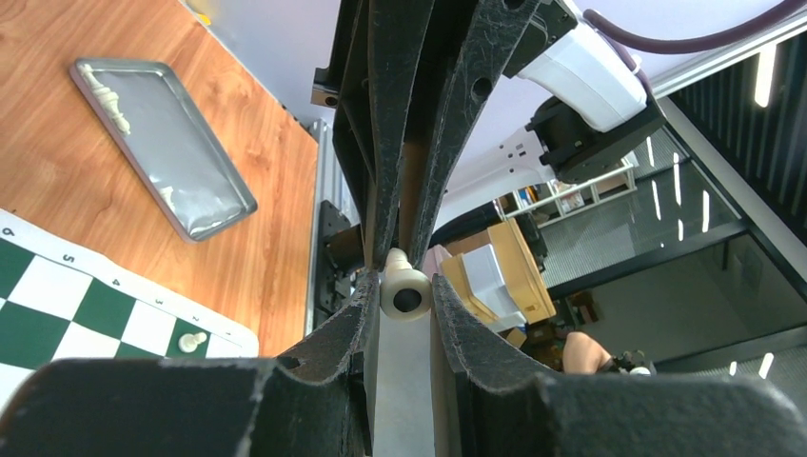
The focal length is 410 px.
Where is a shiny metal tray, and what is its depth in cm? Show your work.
Position in the image: (132, 89)
Edges: (112, 59), (226, 227)
Apparent span = √((226 - 112)² + (227 - 59)²) = 203 px
Actual span ≈ 19.9 cm
Depth = focal length · actual span / apparent span = 410 · 19.9 / 203 = 40.2 cm
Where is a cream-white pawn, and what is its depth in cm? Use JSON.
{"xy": [108, 97], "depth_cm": 36.9}
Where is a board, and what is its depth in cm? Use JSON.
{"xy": [82, 309], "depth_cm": 29.4}
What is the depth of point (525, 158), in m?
0.489
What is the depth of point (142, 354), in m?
0.320
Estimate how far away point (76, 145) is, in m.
0.342
